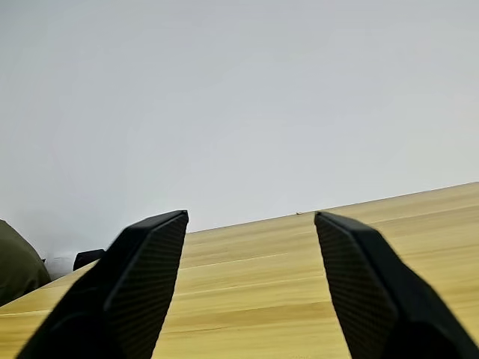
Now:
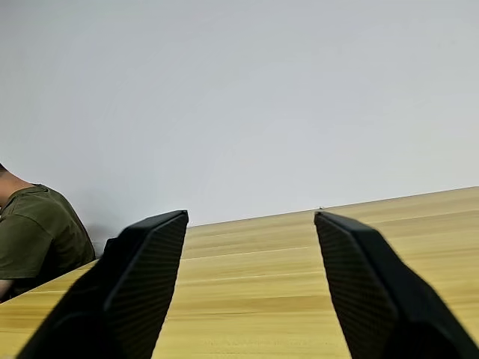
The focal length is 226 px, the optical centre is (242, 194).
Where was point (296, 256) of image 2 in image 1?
[272, 267]
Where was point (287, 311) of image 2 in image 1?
[259, 326]
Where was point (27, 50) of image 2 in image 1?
out of view
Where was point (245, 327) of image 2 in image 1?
[216, 347]
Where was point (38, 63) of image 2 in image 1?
[5, 74]
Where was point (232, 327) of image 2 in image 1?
[202, 347]
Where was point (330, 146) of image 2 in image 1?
[304, 156]
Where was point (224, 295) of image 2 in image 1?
[196, 312]
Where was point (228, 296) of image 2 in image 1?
[201, 313]
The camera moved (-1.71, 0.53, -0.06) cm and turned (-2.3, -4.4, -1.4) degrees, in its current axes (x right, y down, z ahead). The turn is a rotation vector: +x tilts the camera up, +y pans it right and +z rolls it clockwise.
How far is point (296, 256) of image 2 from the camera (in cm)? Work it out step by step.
Match in image 1: (272, 267)
Lens distortion: small
With the camera's turn undone = (272, 267) rotated by (2.3, 4.4, 1.4) degrees = (288, 259)
Parallax in x = 288 - 296 = -8 px, too small to triangulate
Depth by eye ~ 42.7 cm
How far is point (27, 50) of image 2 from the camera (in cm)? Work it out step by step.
Match in image 1: out of view, so can't triangulate
Depth by eye ~ 83.4 cm
